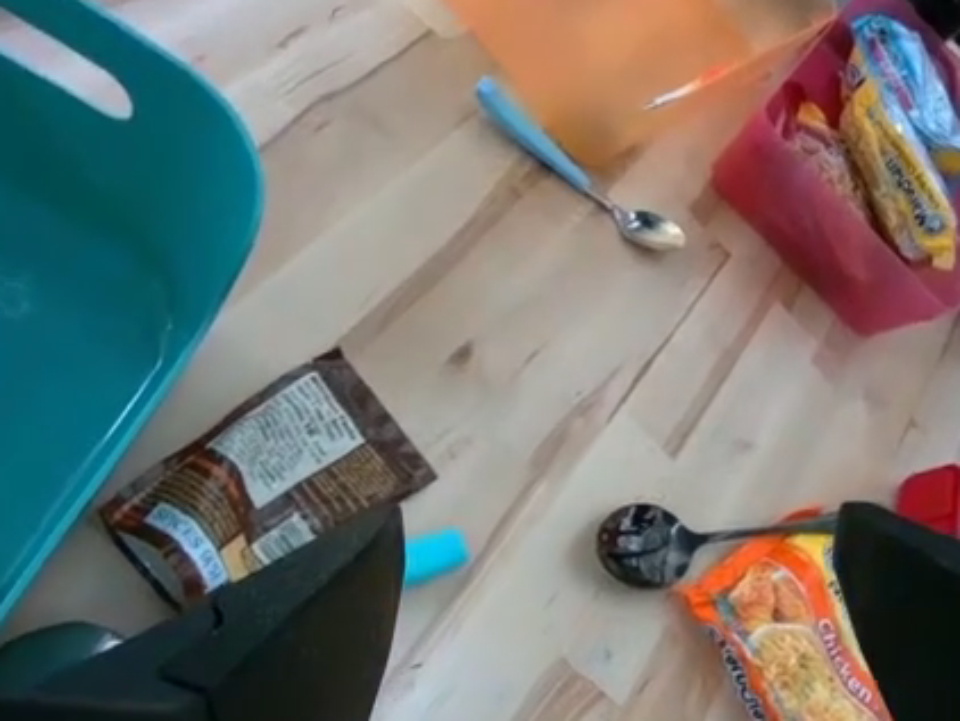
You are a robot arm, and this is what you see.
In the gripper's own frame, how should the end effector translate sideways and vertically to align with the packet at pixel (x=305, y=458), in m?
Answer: Left 0.120 metres; down 0.076 metres
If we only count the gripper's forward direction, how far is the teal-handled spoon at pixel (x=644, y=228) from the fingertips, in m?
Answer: 0.365 metres
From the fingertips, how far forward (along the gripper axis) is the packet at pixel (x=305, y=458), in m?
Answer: 0.197 metres
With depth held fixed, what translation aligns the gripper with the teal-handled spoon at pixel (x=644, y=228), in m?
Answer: Right 0.042 metres; up 0.003 metres
